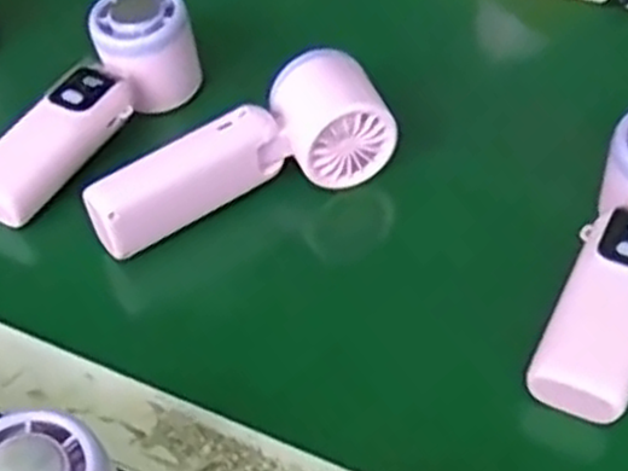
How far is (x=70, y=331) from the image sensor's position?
0.501m

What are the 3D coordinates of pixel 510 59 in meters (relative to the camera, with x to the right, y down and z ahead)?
(0.138, -0.121, 0.648)

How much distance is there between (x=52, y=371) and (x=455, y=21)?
1.291 feet

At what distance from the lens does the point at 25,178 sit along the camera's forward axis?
1.604 ft

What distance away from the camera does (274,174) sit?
502mm

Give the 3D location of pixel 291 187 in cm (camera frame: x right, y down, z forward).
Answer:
(-1.2, -2.5, 50.5)

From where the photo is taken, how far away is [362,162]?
1.639 feet

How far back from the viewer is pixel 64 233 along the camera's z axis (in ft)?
1.660

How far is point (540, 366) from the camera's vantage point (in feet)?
1.256

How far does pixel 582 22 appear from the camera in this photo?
627 millimetres

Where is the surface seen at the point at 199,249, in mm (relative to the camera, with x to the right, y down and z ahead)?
(-63, 9, 502)

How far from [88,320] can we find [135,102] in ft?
0.443

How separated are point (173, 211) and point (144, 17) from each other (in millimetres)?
135

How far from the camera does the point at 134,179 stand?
0.464 metres

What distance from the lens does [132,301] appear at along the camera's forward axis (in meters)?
0.501

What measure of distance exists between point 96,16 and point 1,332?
202 mm
